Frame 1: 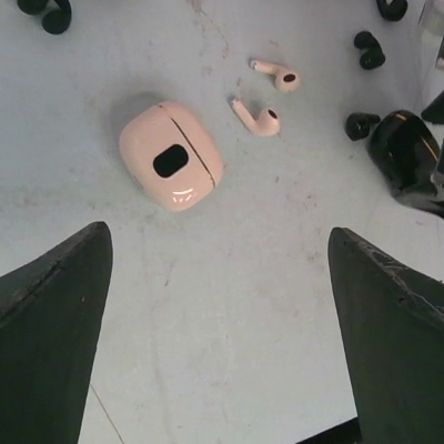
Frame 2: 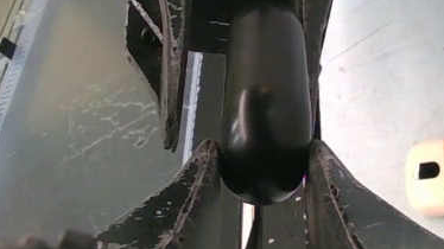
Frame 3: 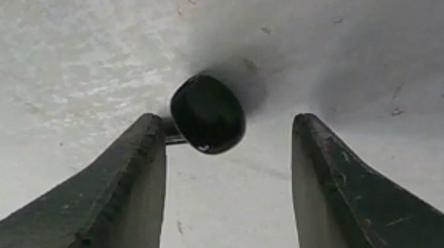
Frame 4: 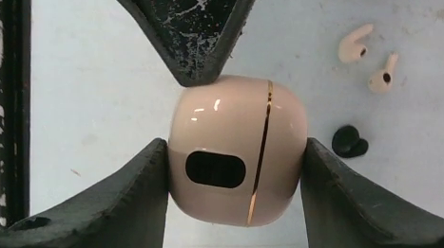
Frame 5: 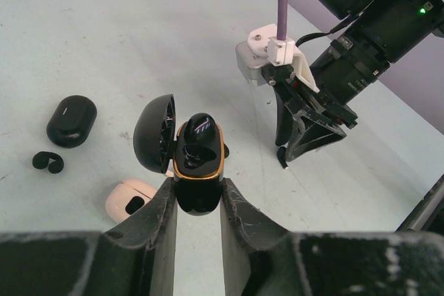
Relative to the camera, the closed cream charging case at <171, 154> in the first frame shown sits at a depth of 0.237m.
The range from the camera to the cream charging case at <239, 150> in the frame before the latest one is 0.124m.
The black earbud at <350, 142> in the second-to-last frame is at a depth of 0.280m.
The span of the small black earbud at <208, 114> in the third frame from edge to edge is 0.015m.
